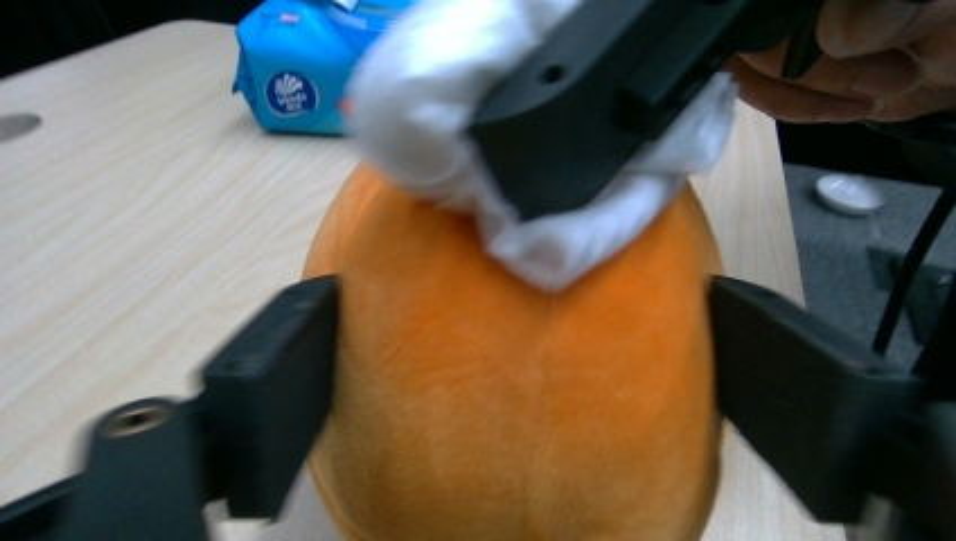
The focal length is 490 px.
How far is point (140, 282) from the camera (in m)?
0.231
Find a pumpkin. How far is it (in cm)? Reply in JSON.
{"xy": [521, 427], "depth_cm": 6.8}
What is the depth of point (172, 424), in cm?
5.8
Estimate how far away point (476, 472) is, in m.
0.068
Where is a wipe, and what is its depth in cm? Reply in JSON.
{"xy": [456, 41], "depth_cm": 5.5}
